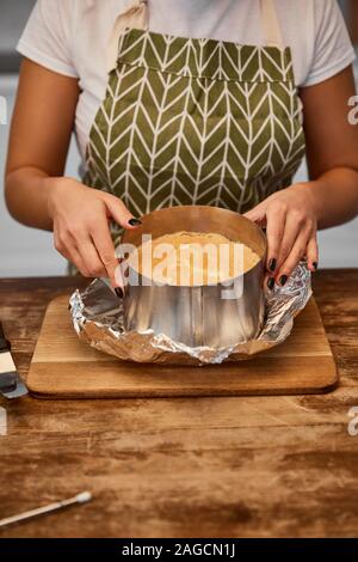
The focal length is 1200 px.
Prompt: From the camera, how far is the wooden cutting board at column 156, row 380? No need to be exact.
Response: 55 in.

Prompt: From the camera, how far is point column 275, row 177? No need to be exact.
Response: 70 in.

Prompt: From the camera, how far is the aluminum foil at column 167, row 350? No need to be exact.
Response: 54 in.

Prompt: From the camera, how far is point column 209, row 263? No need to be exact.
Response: 56 in.

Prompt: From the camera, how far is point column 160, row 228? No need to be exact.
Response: 59 in.

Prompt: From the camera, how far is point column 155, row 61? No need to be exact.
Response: 67 in.

